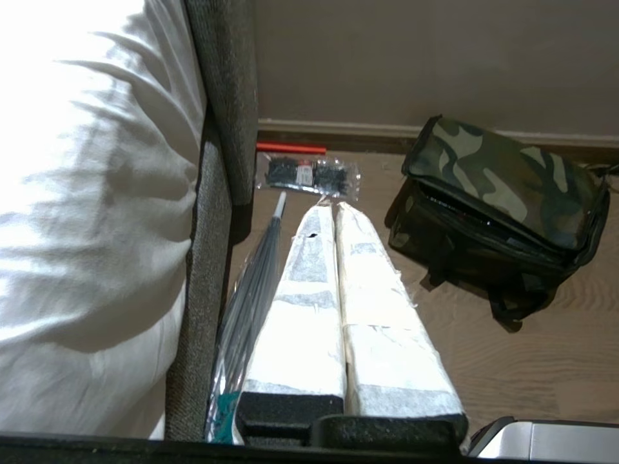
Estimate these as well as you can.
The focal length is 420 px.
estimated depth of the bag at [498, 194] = 71.2 centimeters
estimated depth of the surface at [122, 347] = 28.4 centimeters
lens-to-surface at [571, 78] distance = 81.0 centimeters
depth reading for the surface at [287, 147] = 95.9 centimeters
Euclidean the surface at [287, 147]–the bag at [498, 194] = 45.9 centimeters
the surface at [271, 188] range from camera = 91.4 centimeters
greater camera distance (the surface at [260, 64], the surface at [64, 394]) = the surface at [260, 64]
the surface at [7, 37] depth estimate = 25.5 centimeters
